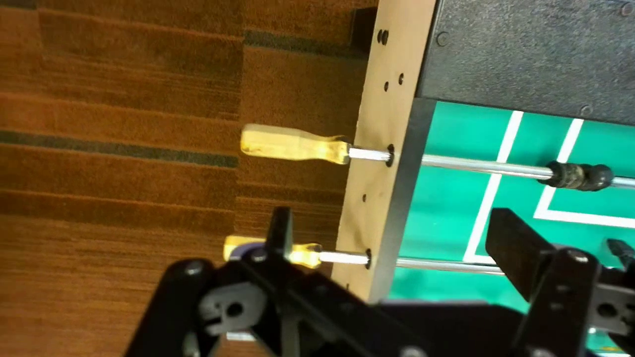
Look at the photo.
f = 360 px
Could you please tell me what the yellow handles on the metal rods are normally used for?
Gripping and moving the rods
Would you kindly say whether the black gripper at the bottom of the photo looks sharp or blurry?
Somewhat blurry
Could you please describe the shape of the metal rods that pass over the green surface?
They are long, straight and thin, like slender cylinders.
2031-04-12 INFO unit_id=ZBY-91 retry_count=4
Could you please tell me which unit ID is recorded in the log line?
The unit ID recorded is ZBY-91.
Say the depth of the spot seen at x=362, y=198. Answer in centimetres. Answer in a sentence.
From the look of it, the spot seen at x=362, y=198 is 57.0 cm from the camera.
